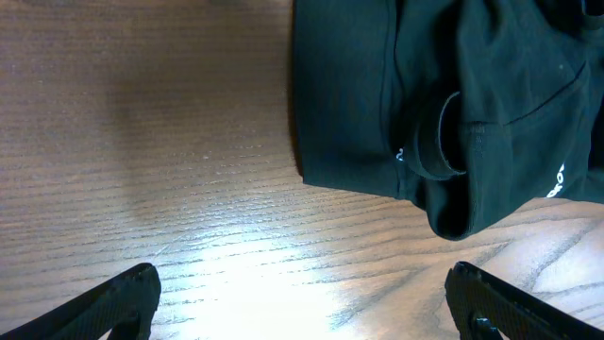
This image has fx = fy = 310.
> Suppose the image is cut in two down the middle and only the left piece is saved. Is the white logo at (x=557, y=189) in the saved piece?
No.
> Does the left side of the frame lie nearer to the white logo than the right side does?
No.
